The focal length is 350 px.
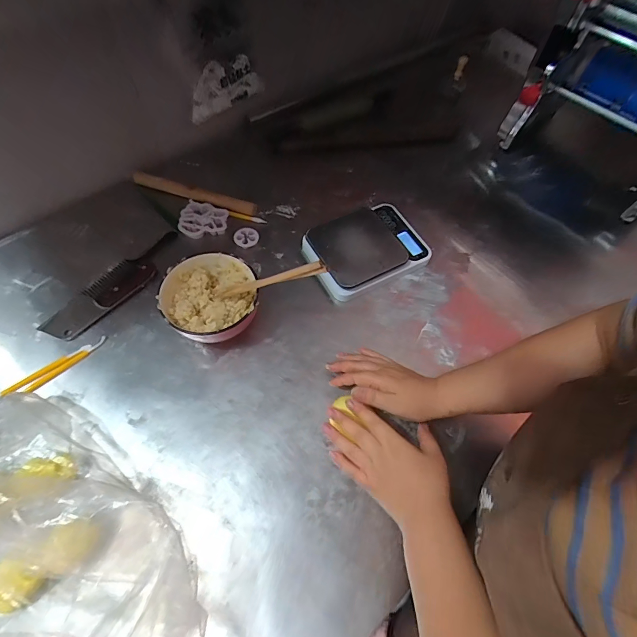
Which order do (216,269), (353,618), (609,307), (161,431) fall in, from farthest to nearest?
1. (216,269)
2. (161,431)
3. (353,618)
4. (609,307)

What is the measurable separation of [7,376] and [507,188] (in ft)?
3.240

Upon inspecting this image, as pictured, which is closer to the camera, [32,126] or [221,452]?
[221,452]

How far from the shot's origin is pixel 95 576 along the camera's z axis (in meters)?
0.368

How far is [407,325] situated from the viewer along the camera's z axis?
57.2 centimetres

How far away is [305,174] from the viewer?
790 millimetres

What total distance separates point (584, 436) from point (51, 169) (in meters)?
0.856

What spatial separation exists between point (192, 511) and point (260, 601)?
127 millimetres

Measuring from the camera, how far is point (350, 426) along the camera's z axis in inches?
16.48

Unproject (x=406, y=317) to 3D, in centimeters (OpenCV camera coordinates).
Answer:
(14.4, -0.1, 57.9)

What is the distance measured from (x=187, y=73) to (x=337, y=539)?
767 mm

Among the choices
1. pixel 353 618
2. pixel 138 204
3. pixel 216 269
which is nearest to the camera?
pixel 353 618

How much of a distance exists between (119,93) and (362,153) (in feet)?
1.531

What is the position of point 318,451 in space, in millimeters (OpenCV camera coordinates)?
(0, 177, 471)

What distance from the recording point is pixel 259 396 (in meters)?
0.508

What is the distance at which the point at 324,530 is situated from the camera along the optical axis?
0.436 metres

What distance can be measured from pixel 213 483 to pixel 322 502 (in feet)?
0.464

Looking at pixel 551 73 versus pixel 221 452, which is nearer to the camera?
pixel 221 452

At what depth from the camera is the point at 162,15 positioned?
536 millimetres

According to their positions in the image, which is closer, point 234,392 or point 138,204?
point 234,392

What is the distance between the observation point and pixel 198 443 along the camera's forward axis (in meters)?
0.473

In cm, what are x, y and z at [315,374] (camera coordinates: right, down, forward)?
(-0.5, 8.3, 52.0)

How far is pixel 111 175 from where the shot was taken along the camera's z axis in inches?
27.24
